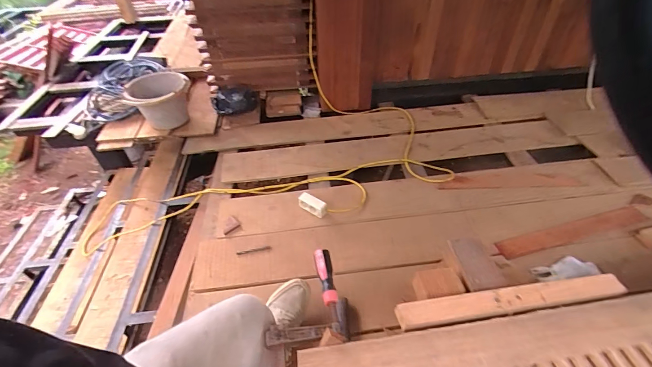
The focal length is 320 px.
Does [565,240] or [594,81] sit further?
[594,81]

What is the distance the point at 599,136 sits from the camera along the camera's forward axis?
4.876 ft

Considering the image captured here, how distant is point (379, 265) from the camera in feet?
3.453

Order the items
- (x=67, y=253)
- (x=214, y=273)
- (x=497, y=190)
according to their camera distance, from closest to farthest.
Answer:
1. (x=214, y=273)
2. (x=497, y=190)
3. (x=67, y=253)

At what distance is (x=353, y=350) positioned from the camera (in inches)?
17.36

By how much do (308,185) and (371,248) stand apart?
390 millimetres

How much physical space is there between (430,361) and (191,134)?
1503 mm

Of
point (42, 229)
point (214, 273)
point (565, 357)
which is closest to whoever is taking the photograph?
point (565, 357)

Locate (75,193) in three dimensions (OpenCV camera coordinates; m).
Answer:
(-1.664, 0.064, 2.135)

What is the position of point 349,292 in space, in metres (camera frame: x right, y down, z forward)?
(0.073, 0.337, 1.001)

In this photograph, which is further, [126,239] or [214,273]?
[126,239]

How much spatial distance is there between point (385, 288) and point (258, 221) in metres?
0.503

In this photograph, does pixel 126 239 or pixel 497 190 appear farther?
pixel 126 239

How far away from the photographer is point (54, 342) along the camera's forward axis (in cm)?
26.7

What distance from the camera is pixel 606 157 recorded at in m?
1.383

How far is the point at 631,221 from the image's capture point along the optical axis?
1.135m

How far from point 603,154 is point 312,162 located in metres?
1.281

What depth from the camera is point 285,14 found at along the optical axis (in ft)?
4.782

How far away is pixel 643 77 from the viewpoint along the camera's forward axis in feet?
5.412

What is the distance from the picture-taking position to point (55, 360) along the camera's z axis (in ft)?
0.838

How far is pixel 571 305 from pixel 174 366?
0.565 meters

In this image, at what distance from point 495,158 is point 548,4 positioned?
79.8 cm

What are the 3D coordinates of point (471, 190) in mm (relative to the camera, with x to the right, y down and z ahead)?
(577, 29, 1274)
